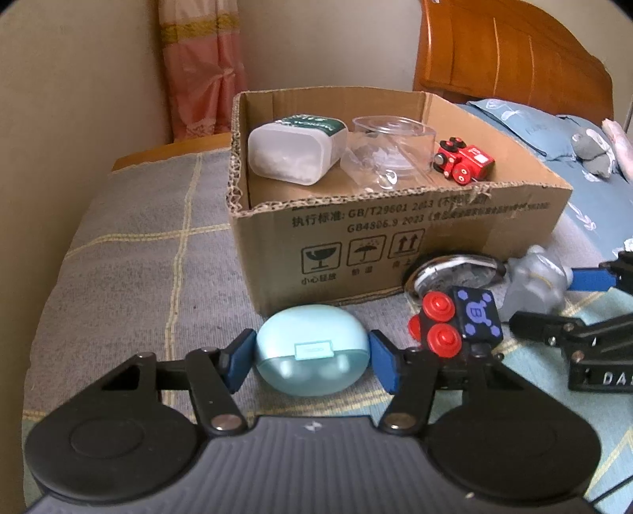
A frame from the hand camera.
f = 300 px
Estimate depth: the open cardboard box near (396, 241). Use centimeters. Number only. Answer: 15.0
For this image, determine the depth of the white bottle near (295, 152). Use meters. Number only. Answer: 0.217
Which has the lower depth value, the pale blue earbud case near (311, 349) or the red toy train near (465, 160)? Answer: pale blue earbud case
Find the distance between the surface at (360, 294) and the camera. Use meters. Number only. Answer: 0.178
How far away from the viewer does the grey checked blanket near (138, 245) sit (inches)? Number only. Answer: 8.3
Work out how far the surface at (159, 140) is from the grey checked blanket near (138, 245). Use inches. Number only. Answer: 24.7
